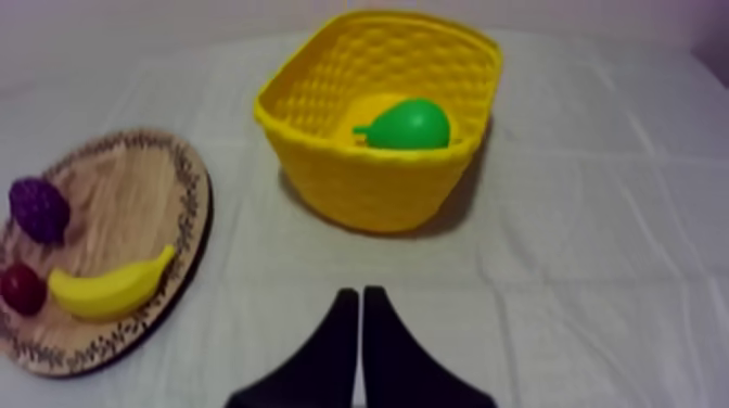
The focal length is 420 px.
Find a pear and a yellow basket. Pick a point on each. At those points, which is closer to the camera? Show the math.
Pear: pixel (407, 123), depth ≈ 37.0 cm
Yellow basket: pixel (325, 178), depth ≈ 30.8 cm
Depths: 30.8 < 37.0
Closer: yellow basket
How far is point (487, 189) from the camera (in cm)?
39.1
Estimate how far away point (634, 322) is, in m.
0.30
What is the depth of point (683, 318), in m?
0.29
